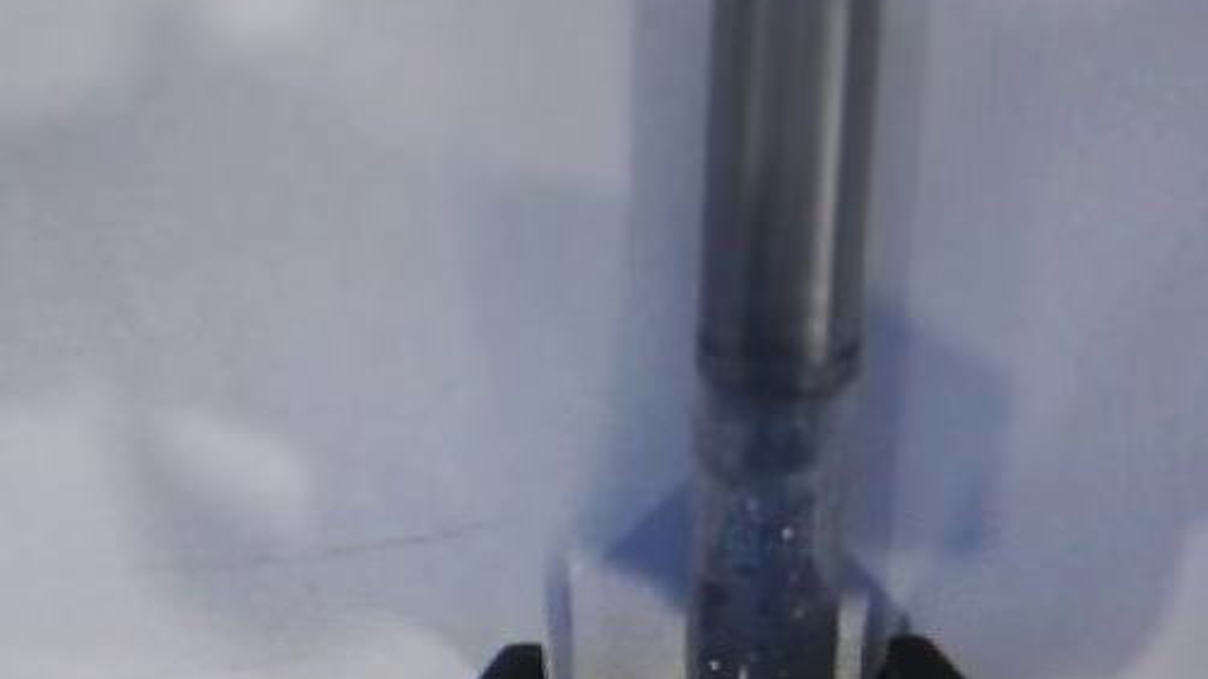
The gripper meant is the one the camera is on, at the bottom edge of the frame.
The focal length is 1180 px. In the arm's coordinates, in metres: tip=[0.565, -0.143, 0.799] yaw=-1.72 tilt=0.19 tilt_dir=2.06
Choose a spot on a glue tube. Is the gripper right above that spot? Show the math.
Glue tube: at (776, 617)
Where the gripper would land: (706, 675)
Gap right in the picture ≈ 0.007 m
Gap up in the picture ≈ 0.013 m
Picture right, in the arm's axes = (cos(yaw), sin(yaw)) = (cos(-1.72), sin(-1.72)) = (-0.149, -0.989)
Picture up, in the arm's axes = (-sin(yaw), cos(yaw)) = (0.989, -0.149)
Move = gap right × picture right + gap up × picture up = 0.007 × (-0.149, -0.989) + 0.013 × (0.989, -0.149) = (0.012, -0.009) m
Goal = tip + move = (0.565, -0.143) + (0.012, -0.009) = (0.577, -0.152) m
Distance to move = √(0.012² + (-0.009)²) = 0.015 m
Lined up (within 0.02 m)? 0.015 < 0.02, so yes
